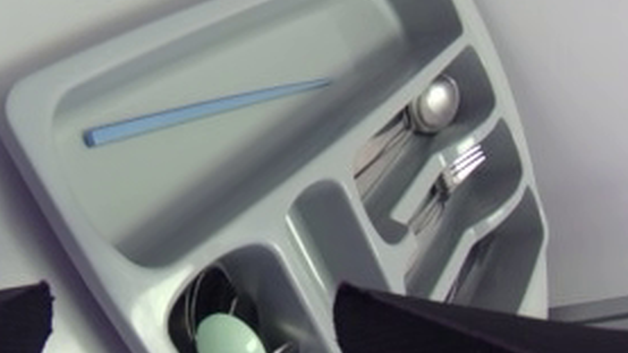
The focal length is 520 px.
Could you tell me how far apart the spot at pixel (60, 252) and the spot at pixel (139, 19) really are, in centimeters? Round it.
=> 12 centimeters.
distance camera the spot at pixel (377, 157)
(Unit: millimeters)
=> 342 millimeters.
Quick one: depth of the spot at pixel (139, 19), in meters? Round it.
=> 0.23 meters.
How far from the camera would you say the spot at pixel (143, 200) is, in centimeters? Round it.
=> 21 centimeters.
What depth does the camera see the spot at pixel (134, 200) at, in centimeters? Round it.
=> 21 centimeters.
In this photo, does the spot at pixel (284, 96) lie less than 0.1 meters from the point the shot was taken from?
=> No.
